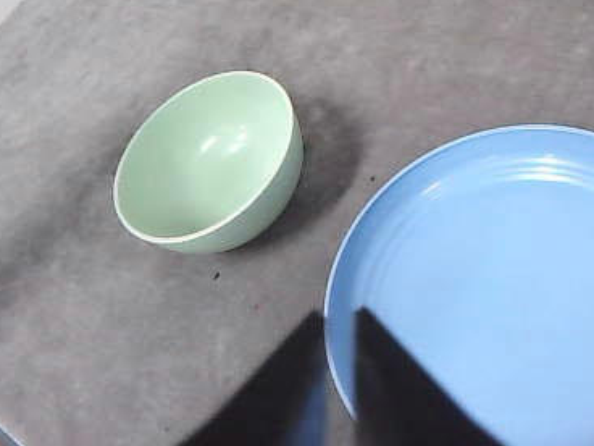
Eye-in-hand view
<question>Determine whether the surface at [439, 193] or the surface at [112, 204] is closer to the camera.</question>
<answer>In the depth comparison of the surface at [439, 193] and the surface at [112, 204], the closer one is the surface at [439, 193].</answer>
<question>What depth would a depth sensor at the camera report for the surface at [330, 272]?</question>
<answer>In this image, the depth of the surface at [330, 272] is roughly 17.6 inches.</answer>
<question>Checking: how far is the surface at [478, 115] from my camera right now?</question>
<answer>The z-distance from the camera to the surface at [478, 115] is 17.9 inches.</answer>
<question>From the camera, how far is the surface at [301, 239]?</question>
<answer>The camera is separated from the surface at [301, 239] by 18.5 inches.</answer>
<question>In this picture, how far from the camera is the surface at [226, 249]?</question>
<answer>The estimated depth of the surface at [226, 249] from the camera is 18.4 inches.</answer>
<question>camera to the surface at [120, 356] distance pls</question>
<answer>The camera's distance to the surface at [120, 356] comes out to 19.3 inches.</answer>
